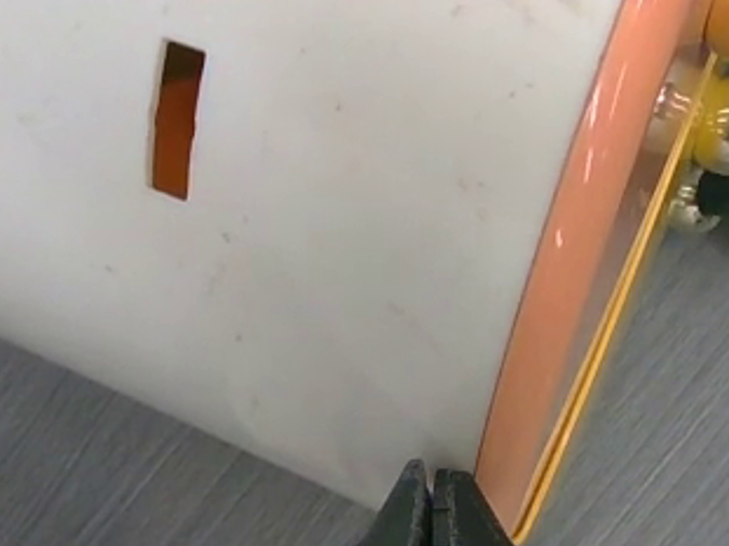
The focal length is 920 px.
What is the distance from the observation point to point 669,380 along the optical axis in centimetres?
34.2

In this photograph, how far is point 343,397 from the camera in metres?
0.148

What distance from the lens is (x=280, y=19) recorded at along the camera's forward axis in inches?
4.73

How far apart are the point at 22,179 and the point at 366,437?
0.218ft

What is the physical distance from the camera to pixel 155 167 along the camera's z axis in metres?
0.136

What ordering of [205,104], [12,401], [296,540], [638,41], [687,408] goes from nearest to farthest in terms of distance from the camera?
[638,41] < [205,104] < [687,408] < [296,540] < [12,401]

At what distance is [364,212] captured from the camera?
0.409 feet

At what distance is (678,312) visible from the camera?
13.56 inches

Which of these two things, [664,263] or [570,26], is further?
[664,263]

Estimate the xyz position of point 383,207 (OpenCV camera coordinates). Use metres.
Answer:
(0.003, -0.008, 0.123)

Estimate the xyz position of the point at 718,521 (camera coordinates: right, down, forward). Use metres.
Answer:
(0.134, 0.094, 0.331)

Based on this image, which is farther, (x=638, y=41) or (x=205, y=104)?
(x=205, y=104)

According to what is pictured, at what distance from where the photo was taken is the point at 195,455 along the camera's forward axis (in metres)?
0.389

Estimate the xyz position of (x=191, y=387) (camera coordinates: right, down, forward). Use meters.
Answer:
(-0.030, 0.020, 0.163)

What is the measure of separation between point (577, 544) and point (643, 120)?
26.9 centimetres

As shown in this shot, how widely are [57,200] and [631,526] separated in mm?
267

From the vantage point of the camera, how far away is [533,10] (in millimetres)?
109

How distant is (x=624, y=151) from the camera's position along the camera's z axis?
0.363 feet

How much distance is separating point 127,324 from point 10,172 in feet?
0.096

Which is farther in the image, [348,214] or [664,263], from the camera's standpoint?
[664,263]

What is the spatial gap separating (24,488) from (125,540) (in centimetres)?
5.2

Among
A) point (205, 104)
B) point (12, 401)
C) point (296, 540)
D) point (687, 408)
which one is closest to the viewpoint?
point (205, 104)

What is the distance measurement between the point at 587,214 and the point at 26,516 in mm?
358
